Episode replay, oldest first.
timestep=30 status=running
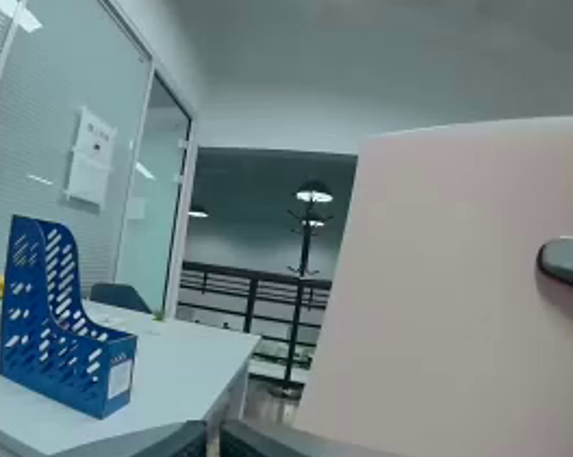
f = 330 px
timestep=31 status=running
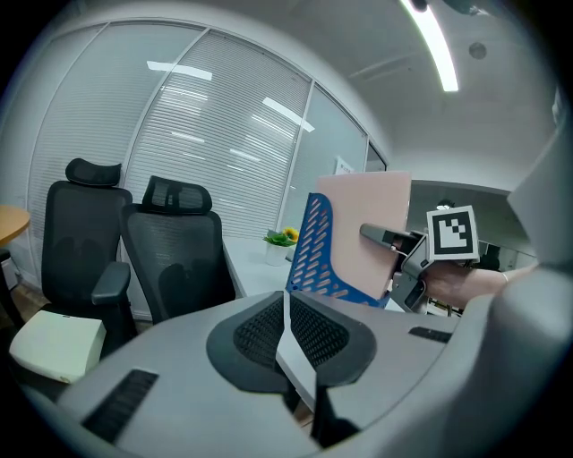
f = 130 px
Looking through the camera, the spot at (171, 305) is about 0.39m away.
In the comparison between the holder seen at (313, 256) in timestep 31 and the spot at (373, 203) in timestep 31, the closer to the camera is the spot at (373, 203) in timestep 31.
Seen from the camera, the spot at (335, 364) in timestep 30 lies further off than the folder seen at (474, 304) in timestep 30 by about 0.04m.
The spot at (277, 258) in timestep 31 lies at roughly 0.55m from the camera.
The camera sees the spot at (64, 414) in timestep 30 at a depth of 0.36m.
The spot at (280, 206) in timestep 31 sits 1.04m from the camera.
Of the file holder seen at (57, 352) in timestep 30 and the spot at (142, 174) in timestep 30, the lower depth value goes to the file holder seen at (57, 352) in timestep 30.
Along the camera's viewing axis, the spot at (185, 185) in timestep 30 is 2.88m out.
